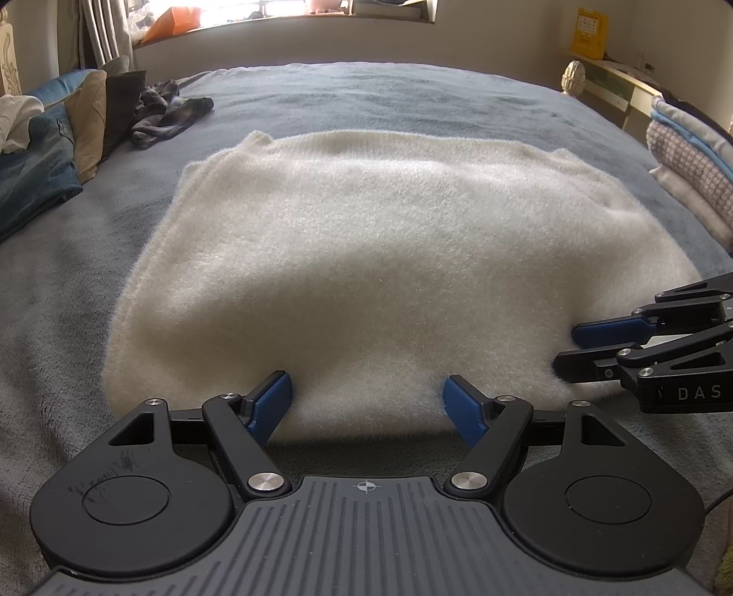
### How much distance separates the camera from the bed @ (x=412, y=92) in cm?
54 cm.

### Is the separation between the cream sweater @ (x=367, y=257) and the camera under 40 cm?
Yes.

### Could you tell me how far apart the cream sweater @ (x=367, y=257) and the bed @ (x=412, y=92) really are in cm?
51 cm.

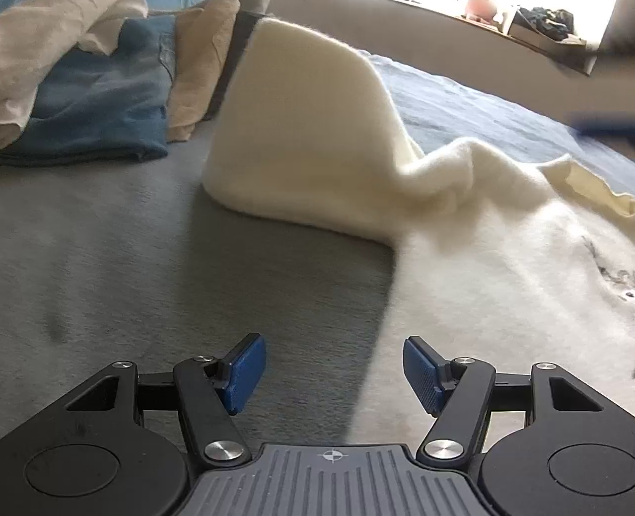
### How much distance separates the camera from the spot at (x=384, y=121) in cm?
26 cm.

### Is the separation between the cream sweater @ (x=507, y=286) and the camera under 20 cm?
No.

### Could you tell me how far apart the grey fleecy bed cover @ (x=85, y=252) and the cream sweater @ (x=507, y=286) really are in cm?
29 cm.

